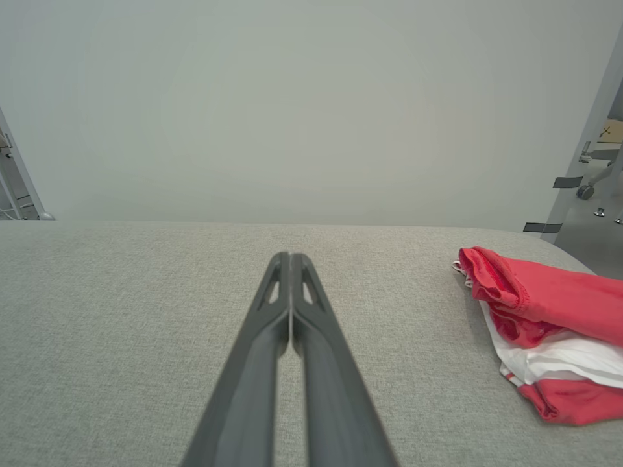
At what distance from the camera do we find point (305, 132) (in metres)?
0.62

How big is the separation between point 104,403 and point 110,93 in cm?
64.0

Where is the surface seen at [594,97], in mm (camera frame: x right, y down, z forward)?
(463, -223, 547)

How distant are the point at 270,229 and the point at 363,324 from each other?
234 mm

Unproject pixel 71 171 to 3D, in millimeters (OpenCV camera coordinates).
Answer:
(-595, -154, 725)

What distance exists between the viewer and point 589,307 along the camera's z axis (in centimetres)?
28.2

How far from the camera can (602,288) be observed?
1.117ft

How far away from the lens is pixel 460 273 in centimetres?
38.9

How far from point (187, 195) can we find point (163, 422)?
585mm

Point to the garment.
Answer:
[572, 318]

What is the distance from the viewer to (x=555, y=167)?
612 mm

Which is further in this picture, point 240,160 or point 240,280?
point 240,160

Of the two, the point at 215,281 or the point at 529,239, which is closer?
the point at 215,281

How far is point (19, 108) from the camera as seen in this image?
656mm

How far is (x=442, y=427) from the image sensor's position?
227 millimetres

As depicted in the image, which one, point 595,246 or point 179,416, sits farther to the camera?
point 595,246

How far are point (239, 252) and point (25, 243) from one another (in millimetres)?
322

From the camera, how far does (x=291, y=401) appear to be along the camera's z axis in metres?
0.23
